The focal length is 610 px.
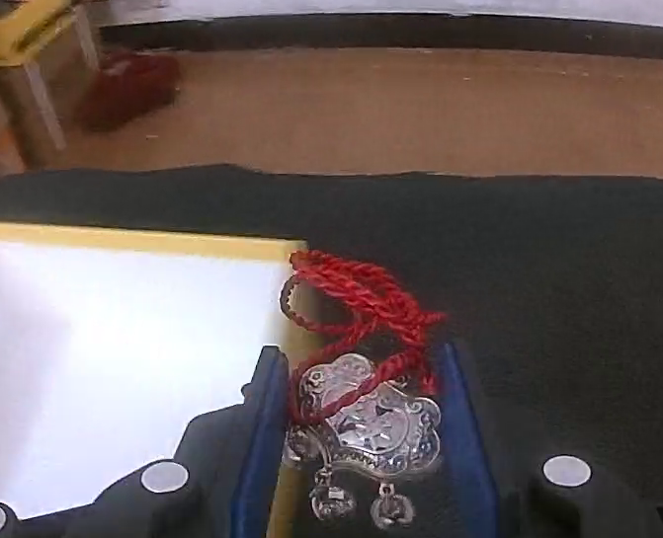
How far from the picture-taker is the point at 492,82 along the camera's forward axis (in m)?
1.457

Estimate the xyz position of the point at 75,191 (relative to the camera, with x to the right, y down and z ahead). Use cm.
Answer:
(-25.6, -7.3, 56.4)

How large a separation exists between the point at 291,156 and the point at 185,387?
95.8 cm

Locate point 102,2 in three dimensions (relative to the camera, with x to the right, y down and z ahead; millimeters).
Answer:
(-690, -772, 1579)

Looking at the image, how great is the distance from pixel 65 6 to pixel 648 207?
1313 millimetres

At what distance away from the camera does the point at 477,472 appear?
85 millimetres

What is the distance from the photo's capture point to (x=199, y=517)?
7.9cm

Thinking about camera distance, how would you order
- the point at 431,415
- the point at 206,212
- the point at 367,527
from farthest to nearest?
the point at 206,212 > the point at 367,527 > the point at 431,415

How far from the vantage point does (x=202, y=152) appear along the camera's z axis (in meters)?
1.335

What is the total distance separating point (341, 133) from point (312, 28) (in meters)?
0.440

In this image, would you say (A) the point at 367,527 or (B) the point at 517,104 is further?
(B) the point at 517,104

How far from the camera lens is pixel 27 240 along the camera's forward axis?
369mm

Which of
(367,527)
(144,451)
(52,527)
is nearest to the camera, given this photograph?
(52,527)

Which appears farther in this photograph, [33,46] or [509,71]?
[509,71]

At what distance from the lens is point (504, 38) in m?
1.534

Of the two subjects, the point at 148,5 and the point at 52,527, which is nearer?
the point at 52,527

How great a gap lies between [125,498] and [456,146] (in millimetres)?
1283

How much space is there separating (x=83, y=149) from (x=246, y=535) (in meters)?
1.471

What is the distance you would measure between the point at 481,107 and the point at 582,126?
9.78 inches

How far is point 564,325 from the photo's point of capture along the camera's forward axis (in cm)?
41.3

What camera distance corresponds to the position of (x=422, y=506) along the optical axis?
1.106 feet

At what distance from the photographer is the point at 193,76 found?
156.9 centimetres

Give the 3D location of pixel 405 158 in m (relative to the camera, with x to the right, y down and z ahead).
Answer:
(0.158, -0.236, 1.277)
